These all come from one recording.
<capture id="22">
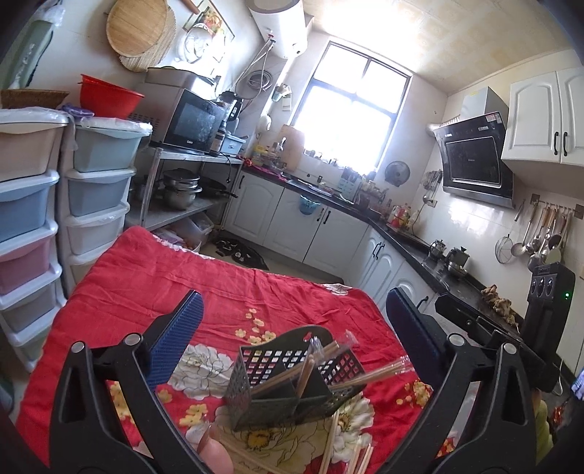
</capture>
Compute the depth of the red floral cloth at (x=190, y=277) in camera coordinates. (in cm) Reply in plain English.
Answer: The scene depth at the red floral cloth at (x=190, y=277) is 48.9 centimeters.
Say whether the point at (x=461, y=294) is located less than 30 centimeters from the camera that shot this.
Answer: no
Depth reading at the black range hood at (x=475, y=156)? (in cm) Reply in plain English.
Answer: From the viewpoint of this photo, the black range hood at (x=475, y=156) is 112.6 centimeters away.
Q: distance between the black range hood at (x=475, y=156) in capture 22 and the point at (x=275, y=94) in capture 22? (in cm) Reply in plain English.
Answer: distance from the black range hood at (x=475, y=156) in capture 22 to the point at (x=275, y=94) in capture 22 is roughly 193.6 centimeters
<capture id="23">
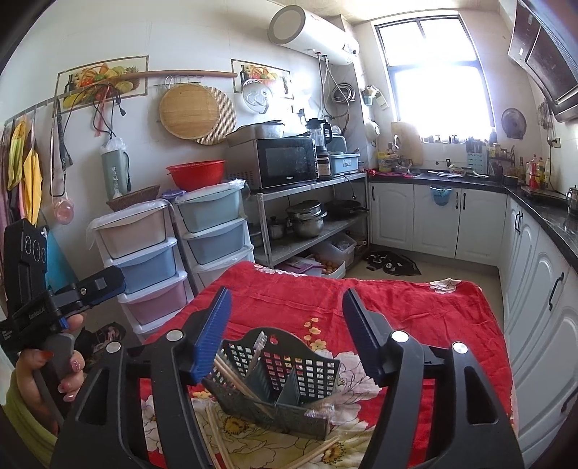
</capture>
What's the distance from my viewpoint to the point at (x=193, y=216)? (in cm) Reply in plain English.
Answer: The camera is separated from the point at (x=193, y=216) by 87.8 centimeters.
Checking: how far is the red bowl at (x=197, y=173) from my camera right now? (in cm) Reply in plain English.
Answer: The distance from the camera to the red bowl at (x=197, y=173) is 89.0 centimeters.
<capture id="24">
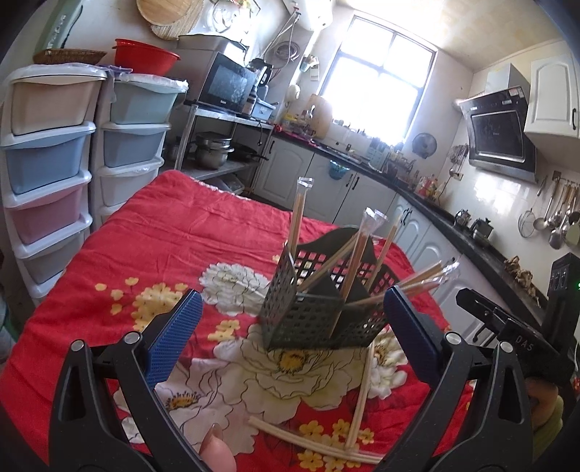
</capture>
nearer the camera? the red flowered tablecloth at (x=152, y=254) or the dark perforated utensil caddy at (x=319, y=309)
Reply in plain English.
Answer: Checking the red flowered tablecloth at (x=152, y=254) against the dark perforated utensil caddy at (x=319, y=309), the one with less depth is the dark perforated utensil caddy.
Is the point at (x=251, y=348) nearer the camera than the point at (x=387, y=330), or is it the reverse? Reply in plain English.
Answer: Of the point at (x=251, y=348) and the point at (x=387, y=330), the camera is closer to the point at (x=251, y=348).
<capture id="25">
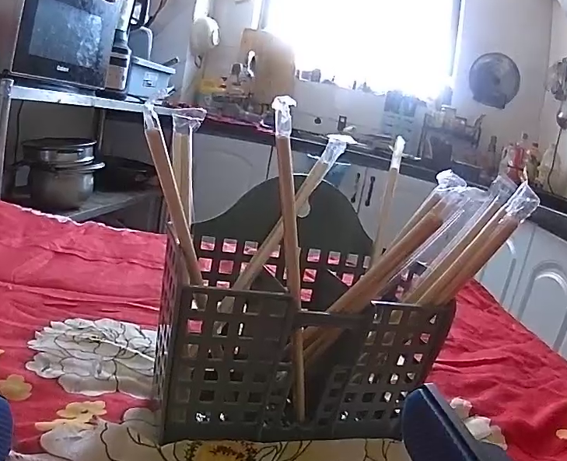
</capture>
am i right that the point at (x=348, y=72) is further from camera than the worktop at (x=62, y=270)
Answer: yes
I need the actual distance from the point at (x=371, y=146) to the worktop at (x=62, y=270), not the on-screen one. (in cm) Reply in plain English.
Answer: The vector from the point at (x=371, y=146) to the worktop at (x=62, y=270) has a length of 198.7 centimeters.
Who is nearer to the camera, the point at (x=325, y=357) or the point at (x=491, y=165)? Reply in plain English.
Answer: Between the point at (x=491, y=165) and the point at (x=325, y=357), the nearer to the camera turns out to be the point at (x=325, y=357).
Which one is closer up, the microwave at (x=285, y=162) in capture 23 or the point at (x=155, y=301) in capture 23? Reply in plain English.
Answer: Measured from the camera, the closer of the microwave at (x=285, y=162) in capture 23 and the point at (x=155, y=301) in capture 23 is the point at (x=155, y=301) in capture 23.
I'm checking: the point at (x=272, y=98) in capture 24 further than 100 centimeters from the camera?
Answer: yes
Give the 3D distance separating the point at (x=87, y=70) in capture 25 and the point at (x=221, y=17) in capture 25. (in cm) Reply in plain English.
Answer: The point at (x=221, y=17) in capture 25 lies at a distance from the point at (x=87, y=70) in capture 25 of about 147.1 centimeters.
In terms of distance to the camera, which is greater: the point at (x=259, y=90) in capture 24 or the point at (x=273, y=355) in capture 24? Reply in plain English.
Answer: Of the point at (x=259, y=90) in capture 24 and the point at (x=273, y=355) in capture 24, the more remote from the camera is the point at (x=259, y=90) in capture 24.
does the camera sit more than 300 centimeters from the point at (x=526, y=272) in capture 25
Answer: no
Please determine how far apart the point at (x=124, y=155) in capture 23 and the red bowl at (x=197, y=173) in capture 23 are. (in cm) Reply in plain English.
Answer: The 3D distance between the point at (x=124, y=155) in capture 23 and the red bowl at (x=197, y=173) in capture 23 comes to 44.0 centimeters.
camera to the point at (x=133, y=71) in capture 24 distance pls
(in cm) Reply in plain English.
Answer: Measured from the camera, the point at (x=133, y=71) in capture 24 is 46.8 centimeters away.
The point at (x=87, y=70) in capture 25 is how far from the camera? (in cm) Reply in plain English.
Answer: By my estimate, the point at (x=87, y=70) in capture 25 is 118.0 centimeters from the camera.
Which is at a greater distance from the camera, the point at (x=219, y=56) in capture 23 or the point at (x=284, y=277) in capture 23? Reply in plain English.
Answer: Comparing how far the point at (x=219, y=56) in capture 23 and the point at (x=284, y=277) in capture 23 are from the camera, the farther is the point at (x=219, y=56) in capture 23.
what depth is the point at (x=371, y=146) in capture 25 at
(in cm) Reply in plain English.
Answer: The camera is separated from the point at (x=371, y=146) in capture 25 by 228.1 centimeters.
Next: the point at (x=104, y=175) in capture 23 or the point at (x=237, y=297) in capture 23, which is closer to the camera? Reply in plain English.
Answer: Comparing the point at (x=104, y=175) in capture 23 and the point at (x=237, y=297) in capture 23, the smaller distance from the camera belongs to the point at (x=237, y=297) in capture 23.
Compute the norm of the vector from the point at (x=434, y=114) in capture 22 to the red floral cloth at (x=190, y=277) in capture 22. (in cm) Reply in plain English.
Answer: The point at (x=434, y=114) in capture 22 and the red floral cloth at (x=190, y=277) in capture 22 sit about 298.6 centimeters from each other.
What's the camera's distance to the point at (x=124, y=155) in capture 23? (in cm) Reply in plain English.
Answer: The point at (x=124, y=155) in capture 23 has a depth from the camera of 82.6 centimeters.
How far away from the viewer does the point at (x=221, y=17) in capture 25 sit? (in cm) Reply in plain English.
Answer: The point at (x=221, y=17) in capture 25 sits 244.1 centimeters from the camera.
